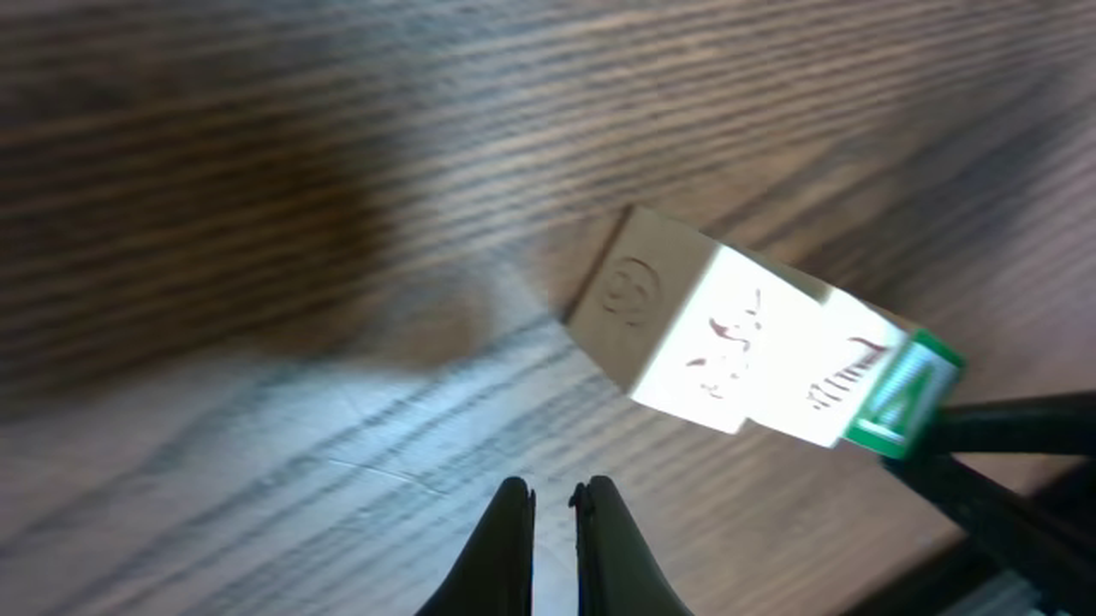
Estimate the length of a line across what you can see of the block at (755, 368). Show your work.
True size ~ 3.4 cm
Edge pixels: (730, 432), (795, 270)
Size in pixels = sqrt((795 - 730)**2 + (432 - 270)**2) = 175 px
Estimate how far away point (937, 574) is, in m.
0.25
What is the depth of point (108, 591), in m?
0.10
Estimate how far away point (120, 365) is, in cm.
8.9
